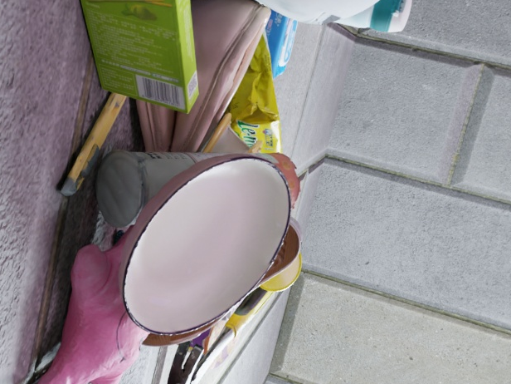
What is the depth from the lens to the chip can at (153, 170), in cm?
75.6
